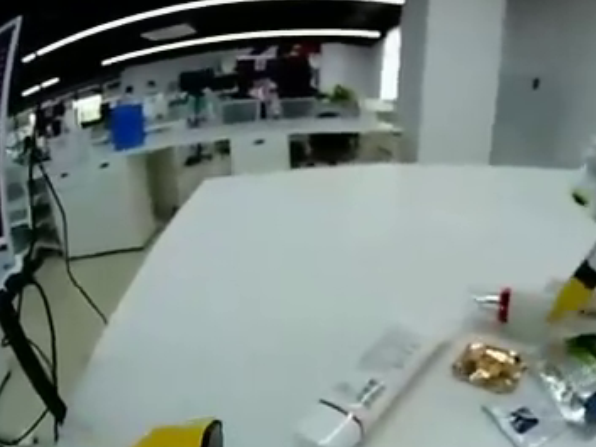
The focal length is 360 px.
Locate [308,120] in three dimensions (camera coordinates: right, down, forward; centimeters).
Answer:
(5.4, -90.3, 308.0)

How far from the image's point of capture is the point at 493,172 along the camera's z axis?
1044mm

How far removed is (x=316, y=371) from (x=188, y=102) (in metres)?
5.63

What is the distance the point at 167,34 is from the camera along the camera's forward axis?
5180 mm

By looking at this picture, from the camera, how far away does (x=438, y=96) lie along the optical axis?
2552mm

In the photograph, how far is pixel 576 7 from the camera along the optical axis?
6.363 ft

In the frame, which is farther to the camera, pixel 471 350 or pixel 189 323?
pixel 189 323

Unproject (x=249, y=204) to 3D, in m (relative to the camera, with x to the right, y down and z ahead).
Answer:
(-0.113, -0.043, 0.810)

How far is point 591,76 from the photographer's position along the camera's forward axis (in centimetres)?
194.0

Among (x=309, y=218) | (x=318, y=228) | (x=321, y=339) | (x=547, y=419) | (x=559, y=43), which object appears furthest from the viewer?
(x=559, y=43)

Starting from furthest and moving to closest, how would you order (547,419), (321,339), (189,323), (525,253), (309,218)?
(309,218) → (525,253) → (189,323) → (321,339) → (547,419)

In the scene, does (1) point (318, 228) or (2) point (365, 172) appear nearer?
(1) point (318, 228)

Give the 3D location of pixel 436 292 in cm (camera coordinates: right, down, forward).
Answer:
(16.9, 8.5, 40.9)

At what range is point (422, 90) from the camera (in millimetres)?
2536

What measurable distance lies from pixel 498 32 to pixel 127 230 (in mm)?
3241

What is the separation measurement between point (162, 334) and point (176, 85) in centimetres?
597.8

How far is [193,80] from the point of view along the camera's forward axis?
17.178ft

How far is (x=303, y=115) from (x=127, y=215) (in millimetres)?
2114

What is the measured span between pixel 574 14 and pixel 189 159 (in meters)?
5.00

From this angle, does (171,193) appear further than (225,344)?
Yes

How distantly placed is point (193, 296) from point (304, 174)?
2.187 feet

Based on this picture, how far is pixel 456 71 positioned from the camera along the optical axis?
246.8 centimetres

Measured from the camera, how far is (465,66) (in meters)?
2.45
